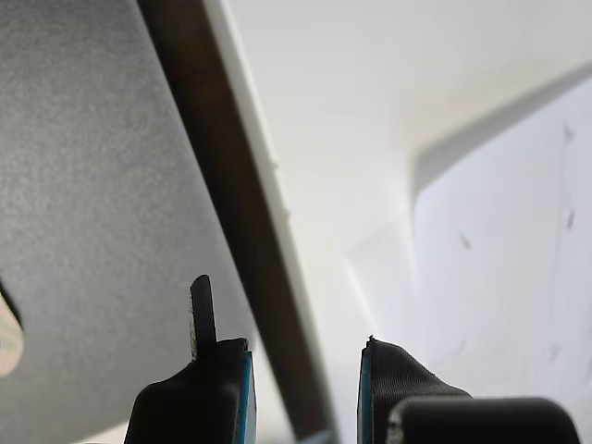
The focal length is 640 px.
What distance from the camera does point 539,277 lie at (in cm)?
37.1

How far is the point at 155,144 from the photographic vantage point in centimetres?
21.5

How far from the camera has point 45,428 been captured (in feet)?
0.845

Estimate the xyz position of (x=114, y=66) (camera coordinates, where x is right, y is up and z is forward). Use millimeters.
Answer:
(-63, 56, 192)

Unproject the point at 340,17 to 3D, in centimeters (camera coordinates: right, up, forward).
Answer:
(1.2, 8.0, 22.0)

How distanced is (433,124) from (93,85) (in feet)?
0.473

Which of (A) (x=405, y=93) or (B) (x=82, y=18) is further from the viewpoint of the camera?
(A) (x=405, y=93)

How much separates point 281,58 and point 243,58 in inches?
0.57

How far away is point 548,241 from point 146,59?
0.259 meters

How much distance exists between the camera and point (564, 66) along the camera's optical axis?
28.4 centimetres

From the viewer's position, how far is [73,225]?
0.215 meters

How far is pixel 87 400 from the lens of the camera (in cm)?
26.1

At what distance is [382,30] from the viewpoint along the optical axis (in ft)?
0.756

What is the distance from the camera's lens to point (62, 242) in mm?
217

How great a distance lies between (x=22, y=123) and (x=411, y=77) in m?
0.151

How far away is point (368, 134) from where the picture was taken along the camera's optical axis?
0.834 ft

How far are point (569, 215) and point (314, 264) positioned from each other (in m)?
0.172

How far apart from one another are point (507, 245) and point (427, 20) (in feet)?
0.488

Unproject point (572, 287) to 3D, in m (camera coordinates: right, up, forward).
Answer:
(0.181, -0.034, 0.398)

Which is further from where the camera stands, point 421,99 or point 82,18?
point 421,99

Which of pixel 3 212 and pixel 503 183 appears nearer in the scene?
pixel 3 212
